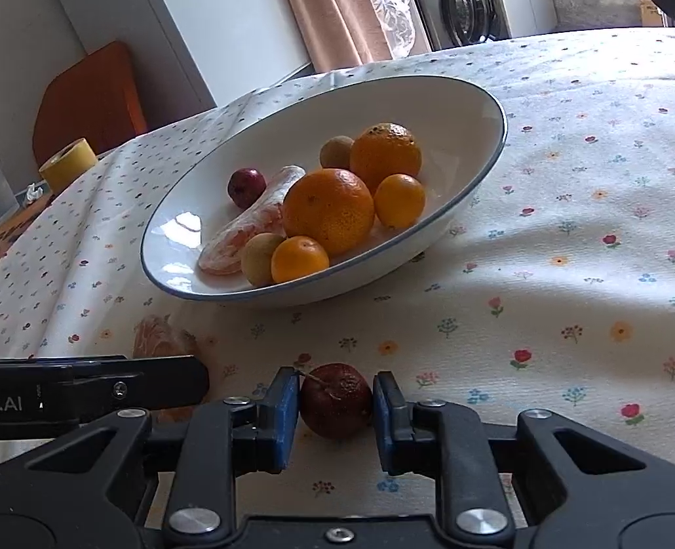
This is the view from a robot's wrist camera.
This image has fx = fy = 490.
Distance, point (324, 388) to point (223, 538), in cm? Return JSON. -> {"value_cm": 8.1}
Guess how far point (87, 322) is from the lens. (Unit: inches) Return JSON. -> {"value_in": 11.7}
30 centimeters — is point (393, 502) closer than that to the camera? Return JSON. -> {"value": true}
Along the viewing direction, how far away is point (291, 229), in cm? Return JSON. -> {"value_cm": 23.0}
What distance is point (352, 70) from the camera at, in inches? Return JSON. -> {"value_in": 19.4}
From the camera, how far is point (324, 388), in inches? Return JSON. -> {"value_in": 5.3}
